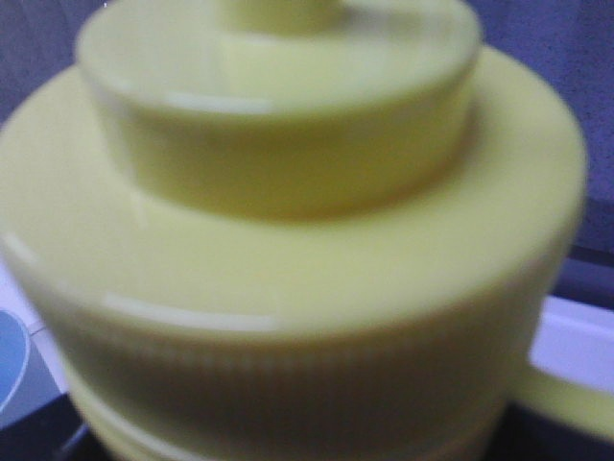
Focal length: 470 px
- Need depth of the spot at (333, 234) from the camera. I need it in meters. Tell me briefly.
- Looking through the camera, the spot at (333, 234) is about 0.047 meters away.
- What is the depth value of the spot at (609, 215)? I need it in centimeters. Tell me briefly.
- The spot at (609, 215) has a depth from the camera of 27.9 centimeters.
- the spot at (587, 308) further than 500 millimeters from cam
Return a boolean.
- False
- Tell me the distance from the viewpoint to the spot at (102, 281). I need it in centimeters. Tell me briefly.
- Looking through the camera, the spot at (102, 281) is about 4.4 centimeters away.
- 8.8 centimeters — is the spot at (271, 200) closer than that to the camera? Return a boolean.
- True
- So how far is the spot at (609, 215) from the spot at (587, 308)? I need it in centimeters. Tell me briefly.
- distance from the spot at (609, 215) to the spot at (587, 308) is roughly 8.4 centimeters
